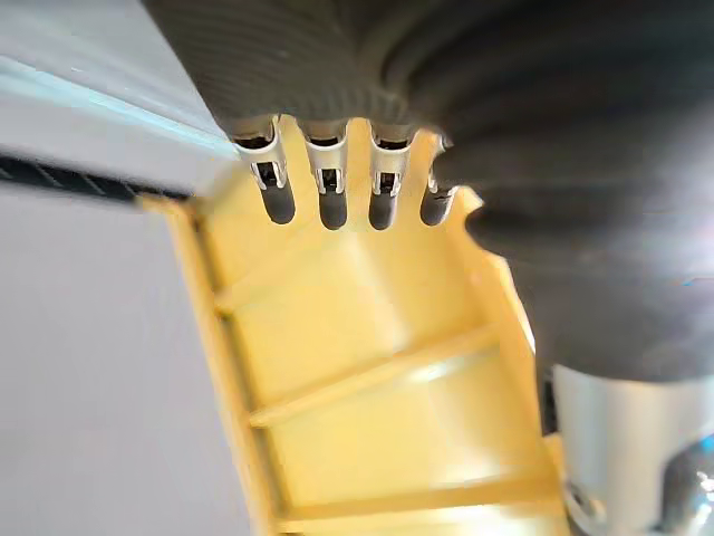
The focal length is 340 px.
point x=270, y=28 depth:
6.3 centimetres.
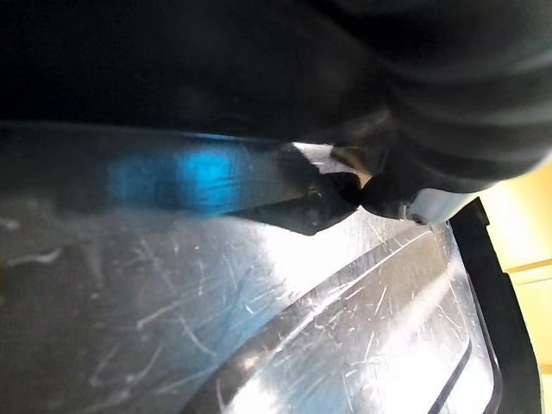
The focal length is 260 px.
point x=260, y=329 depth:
10.1 centimetres.
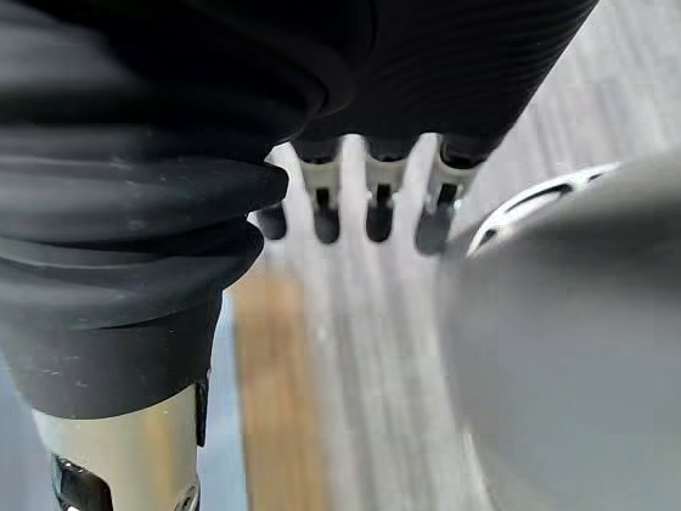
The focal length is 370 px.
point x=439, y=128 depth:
10.7 centimetres.
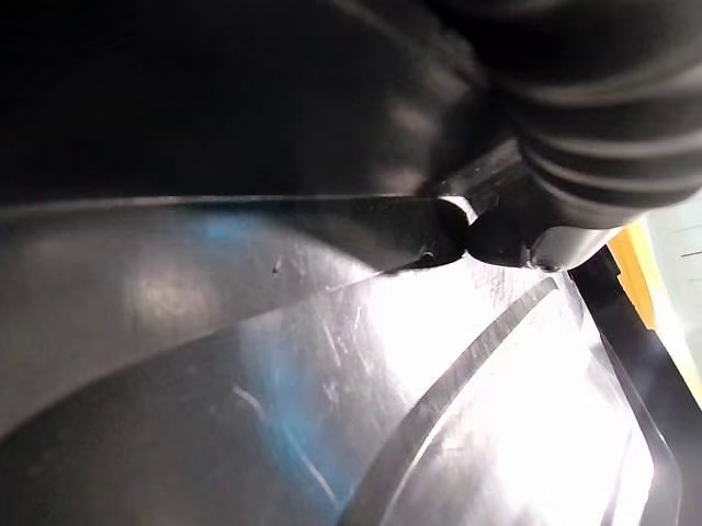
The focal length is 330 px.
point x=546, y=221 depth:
9.2 centimetres.
